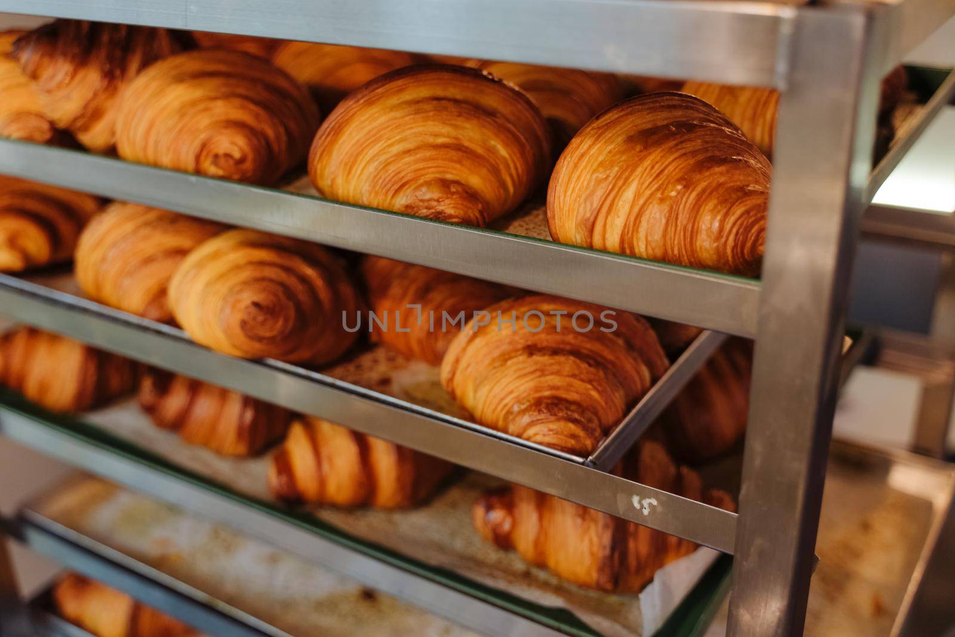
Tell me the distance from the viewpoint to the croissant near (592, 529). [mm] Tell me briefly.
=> Maybe 679 millimeters.
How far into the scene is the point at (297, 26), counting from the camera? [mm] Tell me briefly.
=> Approximately 539 millimeters.
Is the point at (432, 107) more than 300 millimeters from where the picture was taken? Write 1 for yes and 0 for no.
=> 1
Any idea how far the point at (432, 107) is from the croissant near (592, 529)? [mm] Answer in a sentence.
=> That's roughly 246 millimeters.
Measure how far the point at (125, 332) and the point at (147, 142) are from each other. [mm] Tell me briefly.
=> ~111 millimeters
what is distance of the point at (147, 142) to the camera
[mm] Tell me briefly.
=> Estimated at 693 millimeters.
